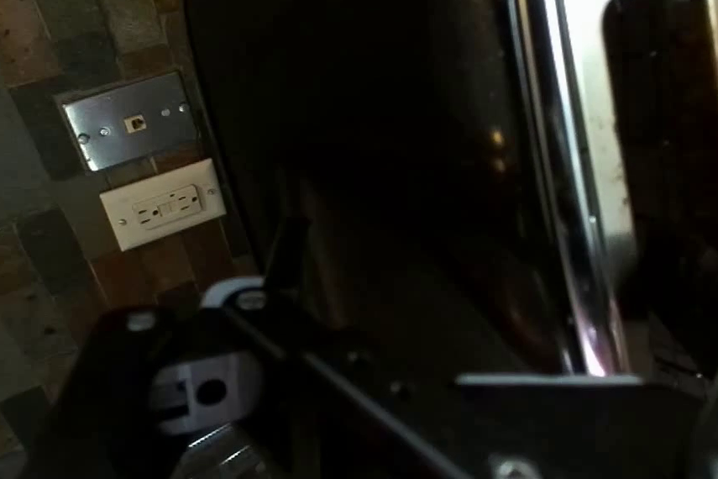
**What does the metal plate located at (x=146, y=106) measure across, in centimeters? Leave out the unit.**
7.4

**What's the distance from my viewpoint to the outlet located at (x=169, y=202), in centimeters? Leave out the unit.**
67.3

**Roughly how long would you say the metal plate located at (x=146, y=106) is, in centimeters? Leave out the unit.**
11.2

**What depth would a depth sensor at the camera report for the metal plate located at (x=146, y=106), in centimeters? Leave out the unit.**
62.2

